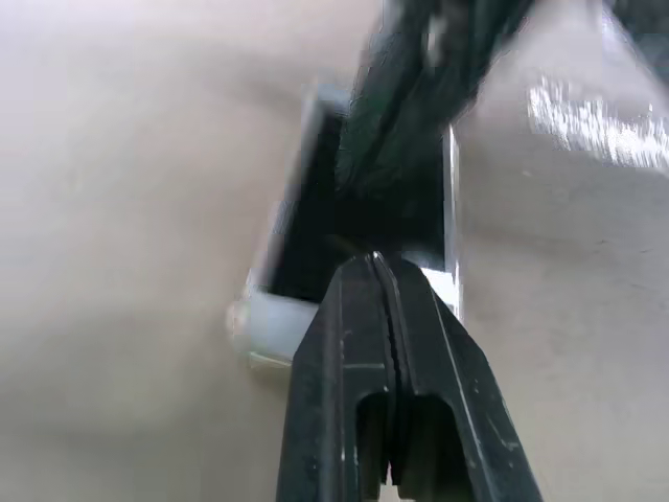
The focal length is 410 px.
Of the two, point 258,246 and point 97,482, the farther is point 258,246.
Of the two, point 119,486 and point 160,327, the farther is point 160,327.
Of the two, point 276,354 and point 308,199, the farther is point 308,199.
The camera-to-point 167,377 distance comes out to 9.0cm.
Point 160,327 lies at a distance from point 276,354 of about 2.8cm.
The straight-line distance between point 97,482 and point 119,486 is 0.4cm.
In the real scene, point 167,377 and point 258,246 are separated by 4.1cm, point to point.
